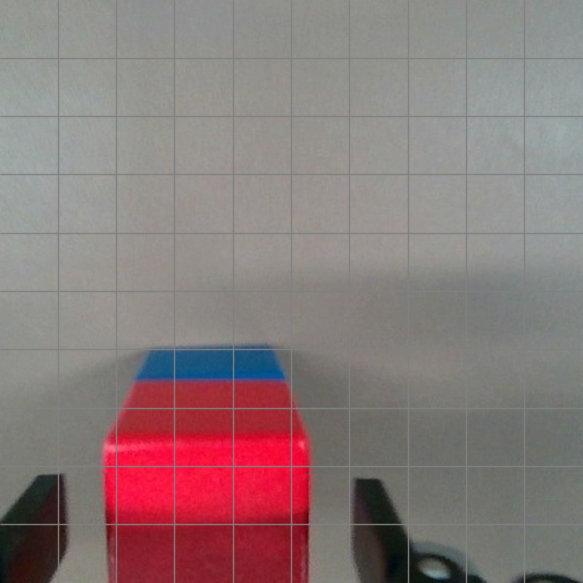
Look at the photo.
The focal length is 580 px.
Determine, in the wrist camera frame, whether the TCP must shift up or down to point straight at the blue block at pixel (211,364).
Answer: up
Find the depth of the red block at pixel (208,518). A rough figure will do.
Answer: around 5 inches
